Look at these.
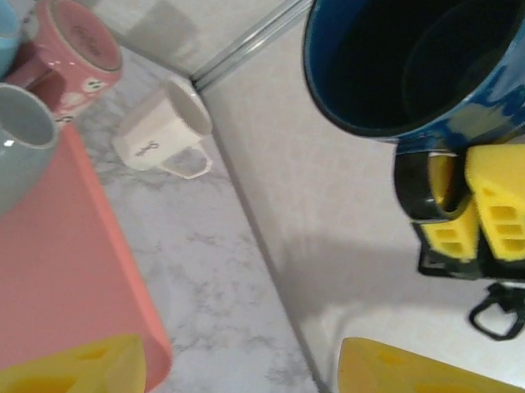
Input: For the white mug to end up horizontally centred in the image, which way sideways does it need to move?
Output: right
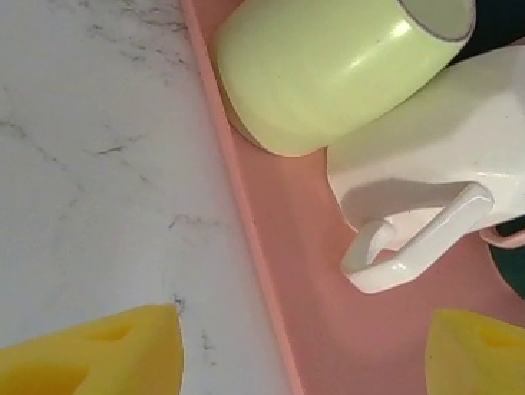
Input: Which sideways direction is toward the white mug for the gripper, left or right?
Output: right
